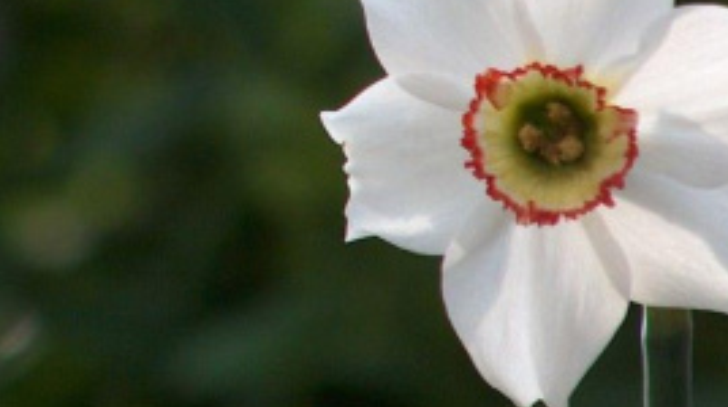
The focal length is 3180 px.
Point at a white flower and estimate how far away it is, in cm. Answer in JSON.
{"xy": [579, 118], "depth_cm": 33.8}
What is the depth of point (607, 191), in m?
0.334
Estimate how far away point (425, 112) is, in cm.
33.5
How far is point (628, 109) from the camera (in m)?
0.332
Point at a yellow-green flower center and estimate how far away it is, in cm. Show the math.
Position in the image: (547, 142)
Edges: (468, 107), (623, 177)
Span in pixels = √((623 - 468)² + (177 - 107)²) = 170 px
Real span ≈ 1.8 cm
Distance from the camera = focal length · real span / span in pixels = 3180 · 1.8 / 170 = 33.7 cm
